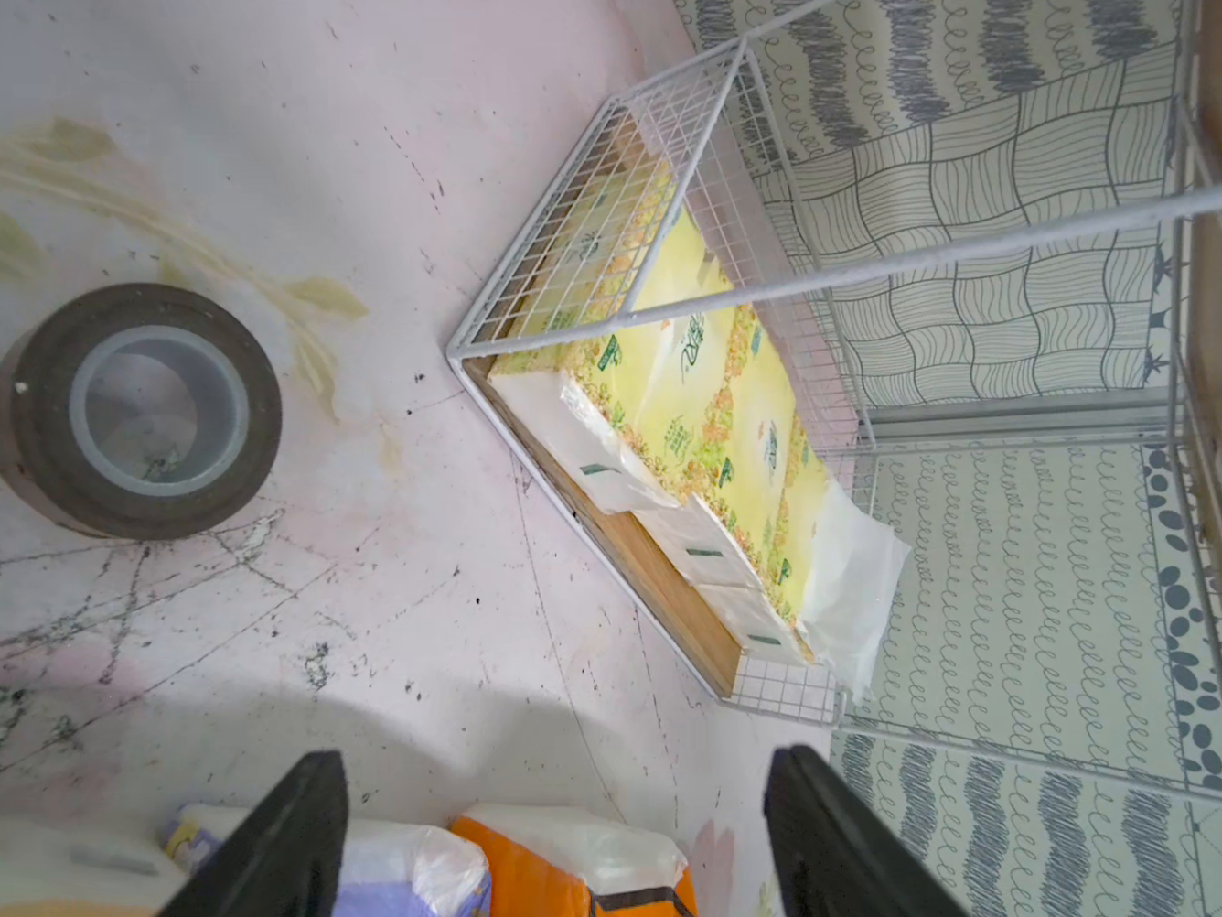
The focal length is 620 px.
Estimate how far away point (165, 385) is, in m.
0.162
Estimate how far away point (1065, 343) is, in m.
0.626
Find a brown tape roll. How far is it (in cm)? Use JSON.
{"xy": [133, 410], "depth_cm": 15.6}
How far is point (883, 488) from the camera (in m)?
0.784
